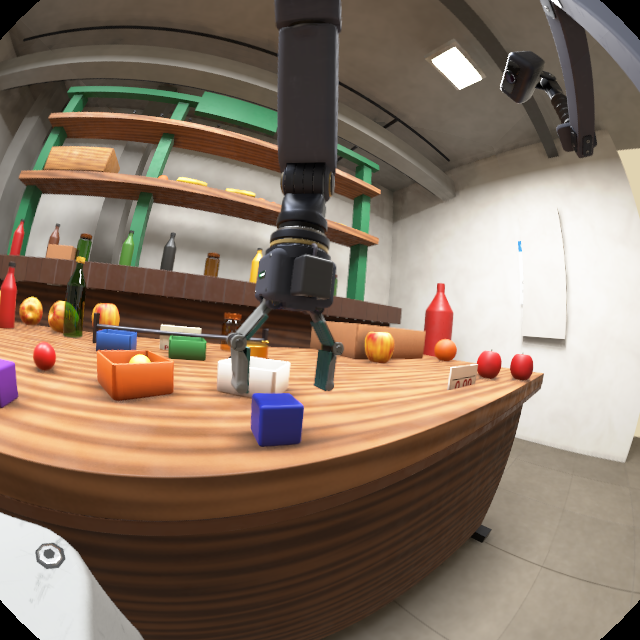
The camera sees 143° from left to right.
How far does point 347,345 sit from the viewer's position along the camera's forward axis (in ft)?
3.369

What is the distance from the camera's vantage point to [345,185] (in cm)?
210.9

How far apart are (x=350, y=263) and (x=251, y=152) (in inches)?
51.51

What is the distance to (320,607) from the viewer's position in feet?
1.042

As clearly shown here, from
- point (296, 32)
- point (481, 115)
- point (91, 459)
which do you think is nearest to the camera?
point (91, 459)

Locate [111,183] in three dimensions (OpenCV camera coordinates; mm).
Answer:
(-1336, -875, 1089)

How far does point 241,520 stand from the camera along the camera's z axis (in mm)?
172

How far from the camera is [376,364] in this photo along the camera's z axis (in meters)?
0.899

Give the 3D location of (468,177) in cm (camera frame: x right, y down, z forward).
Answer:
(203.3, -195.0, 272.0)

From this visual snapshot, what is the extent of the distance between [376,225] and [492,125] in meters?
2.344

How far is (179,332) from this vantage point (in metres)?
0.695

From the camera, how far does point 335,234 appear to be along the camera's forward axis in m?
2.057

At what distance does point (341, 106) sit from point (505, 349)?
306.1cm

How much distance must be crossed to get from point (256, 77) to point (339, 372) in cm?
241.9

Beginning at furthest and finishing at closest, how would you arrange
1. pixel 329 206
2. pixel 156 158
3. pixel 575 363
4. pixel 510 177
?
pixel 329 206 → pixel 510 177 → pixel 575 363 → pixel 156 158

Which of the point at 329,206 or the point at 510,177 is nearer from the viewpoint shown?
the point at 510,177

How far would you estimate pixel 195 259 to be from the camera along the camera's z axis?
248.8cm

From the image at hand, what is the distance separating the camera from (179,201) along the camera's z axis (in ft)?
4.867

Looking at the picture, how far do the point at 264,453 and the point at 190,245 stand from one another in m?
2.769

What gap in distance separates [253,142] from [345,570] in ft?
7.356

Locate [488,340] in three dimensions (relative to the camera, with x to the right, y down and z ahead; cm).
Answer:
(193.1, 23.5, 249.5)

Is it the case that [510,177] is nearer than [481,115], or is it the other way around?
[481,115]

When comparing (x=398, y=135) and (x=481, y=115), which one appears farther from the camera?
(x=398, y=135)
